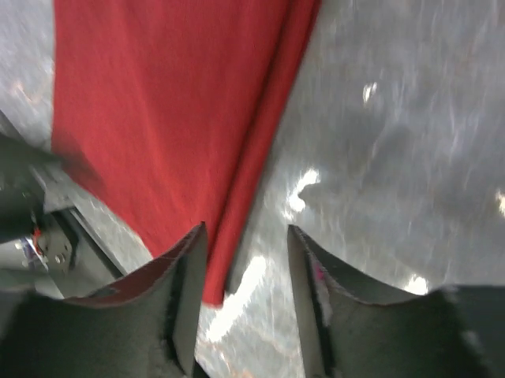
* **the cloth @ <172, 88> left or right of hand:** left
* **the cloth @ <172, 88> distance from lens:** 21.4 cm
